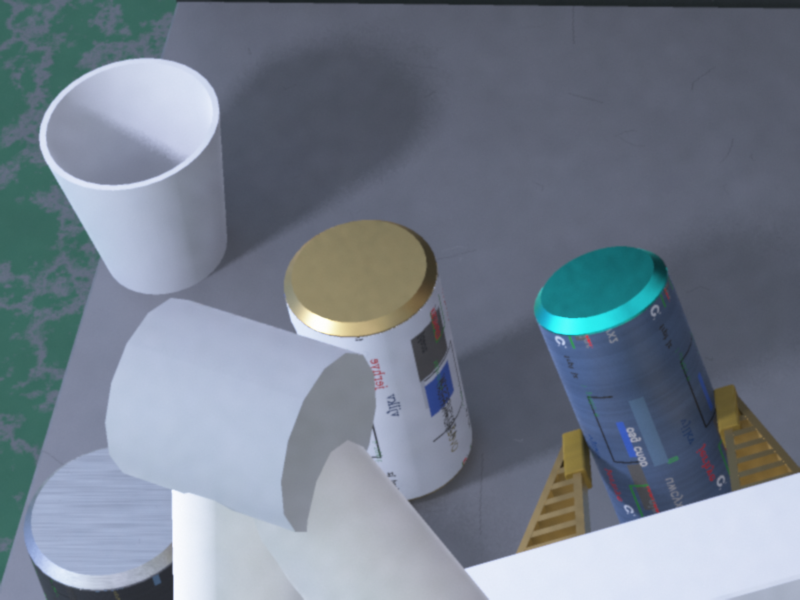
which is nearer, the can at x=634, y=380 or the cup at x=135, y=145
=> the can
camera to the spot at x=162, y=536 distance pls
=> 1.31 meters
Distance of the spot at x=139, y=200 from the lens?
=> 1.48 meters
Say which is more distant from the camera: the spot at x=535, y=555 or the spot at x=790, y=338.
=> the spot at x=790, y=338
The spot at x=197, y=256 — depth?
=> 1.53 meters
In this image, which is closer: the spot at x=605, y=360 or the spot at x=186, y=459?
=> the spot at x=186, y=459
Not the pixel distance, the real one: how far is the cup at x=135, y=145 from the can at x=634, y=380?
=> 0.42 meters
